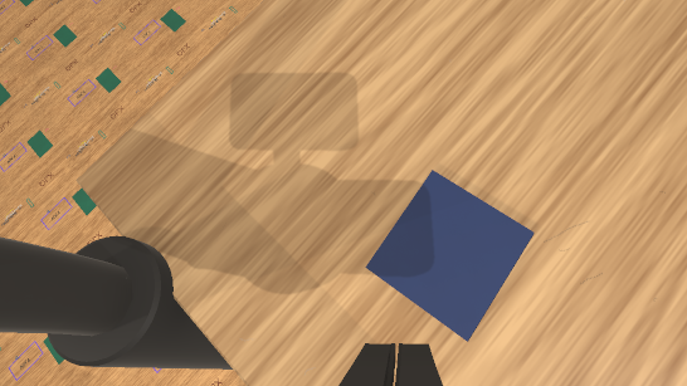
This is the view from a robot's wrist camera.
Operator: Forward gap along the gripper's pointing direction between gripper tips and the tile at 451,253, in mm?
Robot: ~247 millimeters.
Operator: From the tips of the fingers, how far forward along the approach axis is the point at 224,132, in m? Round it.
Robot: ~0.31 meters.
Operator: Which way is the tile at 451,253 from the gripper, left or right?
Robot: Right.
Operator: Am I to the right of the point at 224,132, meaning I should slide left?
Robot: Yes.
